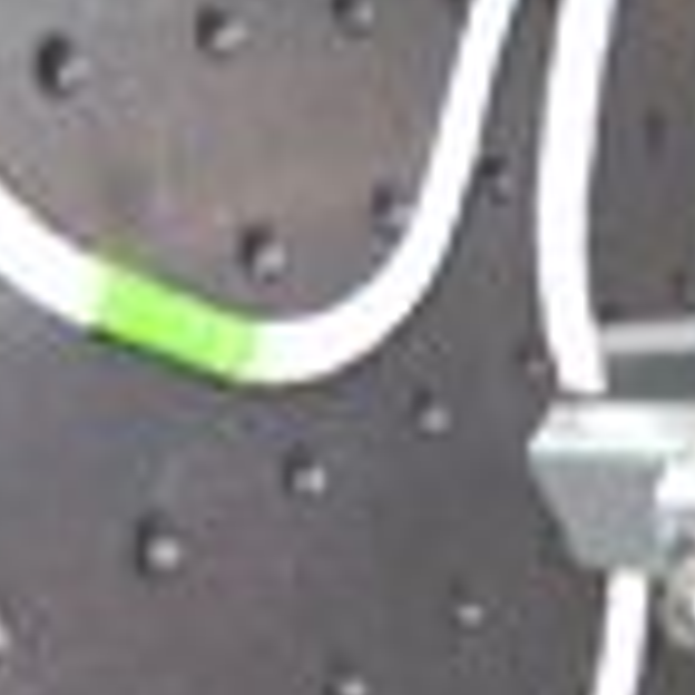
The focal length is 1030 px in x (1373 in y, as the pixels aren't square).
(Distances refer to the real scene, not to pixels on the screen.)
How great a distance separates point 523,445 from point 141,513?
0.07 metres

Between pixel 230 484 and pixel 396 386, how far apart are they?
31 millimetres

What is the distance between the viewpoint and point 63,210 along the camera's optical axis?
0.13 meters

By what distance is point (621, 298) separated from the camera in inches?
7.48

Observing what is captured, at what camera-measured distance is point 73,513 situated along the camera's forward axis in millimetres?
124

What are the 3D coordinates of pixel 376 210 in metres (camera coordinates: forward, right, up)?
(0.161, 0.005, 0.016)

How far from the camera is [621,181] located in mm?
192

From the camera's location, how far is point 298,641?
0.467 feet

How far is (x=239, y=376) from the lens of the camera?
5.38 inches

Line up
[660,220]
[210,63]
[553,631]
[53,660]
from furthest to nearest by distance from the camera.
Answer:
[660,220], [553,631], [210,63], [53,660]

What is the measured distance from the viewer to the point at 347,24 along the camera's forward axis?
0.16 metres

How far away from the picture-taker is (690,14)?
211 millimetres

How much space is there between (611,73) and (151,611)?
0.12 m

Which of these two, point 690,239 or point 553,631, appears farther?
point 690,239

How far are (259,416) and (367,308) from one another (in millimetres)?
20

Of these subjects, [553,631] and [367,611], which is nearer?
[367,611]

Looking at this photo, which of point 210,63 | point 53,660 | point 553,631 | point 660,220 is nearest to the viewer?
point 53,660

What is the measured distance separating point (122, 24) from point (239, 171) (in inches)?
0.89

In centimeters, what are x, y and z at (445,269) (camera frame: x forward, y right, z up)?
(16.4, 1.6, 0.9)

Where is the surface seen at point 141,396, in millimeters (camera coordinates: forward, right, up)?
(131, -27, -5)

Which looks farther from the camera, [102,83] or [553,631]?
[553,631]

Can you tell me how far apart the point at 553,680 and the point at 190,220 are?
3.44 inches

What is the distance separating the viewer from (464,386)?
16.4cm
